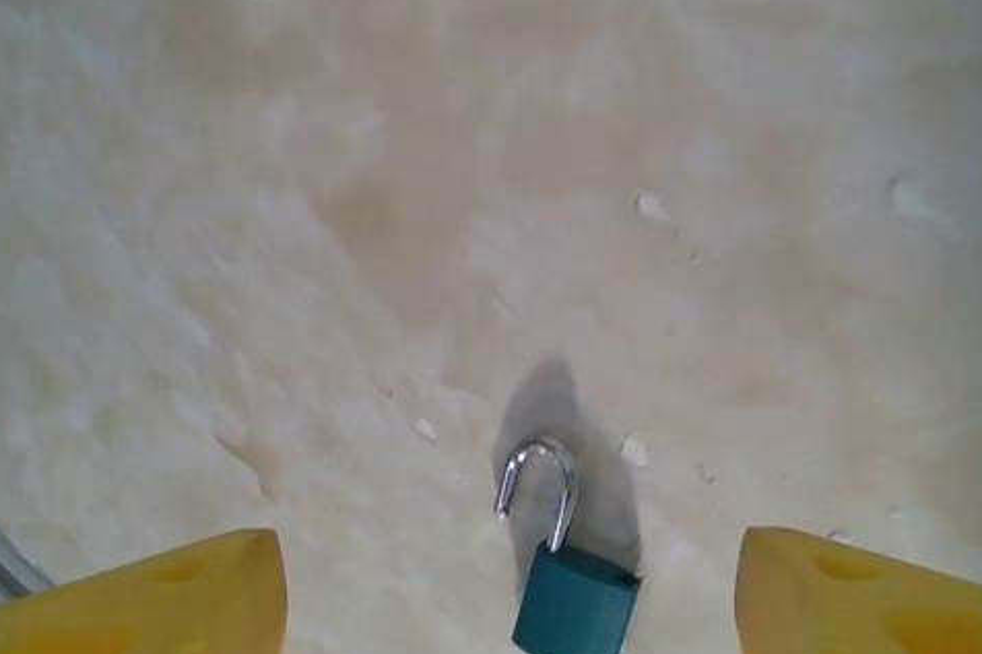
What is the depth gap between the gripper fingertips and the padlock at <572, 601>, along the approach direction only in cm? Return JSON. -> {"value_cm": 6.0}
Across and up/down, how far is the padlock at <572, 601> from where the TCP is pointing in cm? Return JSON. Positive means left and up. -> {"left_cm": -1.4, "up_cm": -7.3}
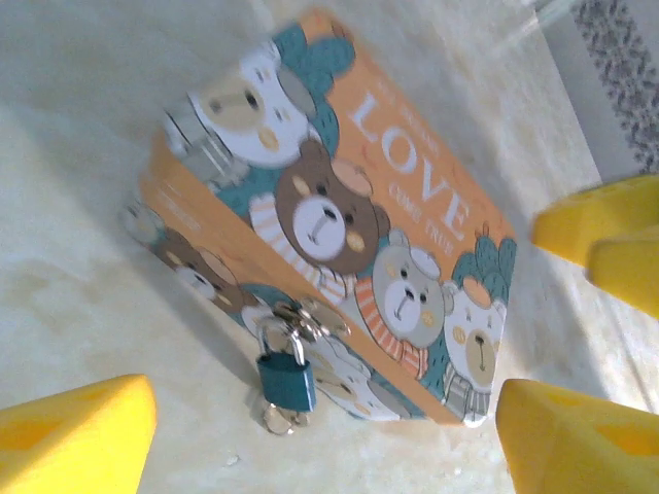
What is the depth gap between the gripper fingertips and the small teal-and-silver metal padlock at <286, 377>, along the approach direction only in cm? Return JSON. -> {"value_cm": 6.4}
Across and up/down, how far is the box at <340, 221> from where the TCP is pointing in cm? Return JSON. Positive means left and up. -> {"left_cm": -0.5, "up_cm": 1.3}
